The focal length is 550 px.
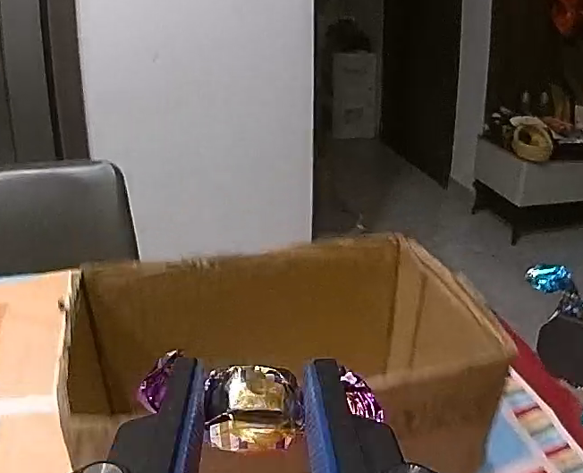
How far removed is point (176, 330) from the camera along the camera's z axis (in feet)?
1.223

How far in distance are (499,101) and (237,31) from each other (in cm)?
160.3

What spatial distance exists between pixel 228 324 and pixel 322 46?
3482mm

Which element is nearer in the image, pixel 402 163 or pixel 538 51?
pixel 538 51

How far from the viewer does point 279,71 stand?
1.378 m

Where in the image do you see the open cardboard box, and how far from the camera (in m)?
(426, 334), 0.372 m

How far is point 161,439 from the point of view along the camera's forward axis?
8.8 cm

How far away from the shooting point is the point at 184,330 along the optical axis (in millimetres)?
375

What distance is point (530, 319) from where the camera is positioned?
181.0cm

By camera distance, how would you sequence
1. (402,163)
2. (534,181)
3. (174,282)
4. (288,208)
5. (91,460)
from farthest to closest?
1. (402,163)
2. (534,181)
3. (288,208)
4. (174,282)
5. (91,460)

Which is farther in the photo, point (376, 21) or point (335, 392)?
point (376, 21)

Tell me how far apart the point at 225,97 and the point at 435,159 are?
1908 mm

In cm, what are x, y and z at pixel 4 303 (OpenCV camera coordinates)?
(-32.9, 7.8, 56.8)

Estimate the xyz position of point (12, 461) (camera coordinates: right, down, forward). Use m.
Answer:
(-0.217, 0.179, 0.367)

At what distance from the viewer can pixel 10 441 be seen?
0.386 meters

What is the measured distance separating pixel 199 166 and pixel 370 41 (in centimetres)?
249.9

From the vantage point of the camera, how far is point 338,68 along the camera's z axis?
348.0 centimetres

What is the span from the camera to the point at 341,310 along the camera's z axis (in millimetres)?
402
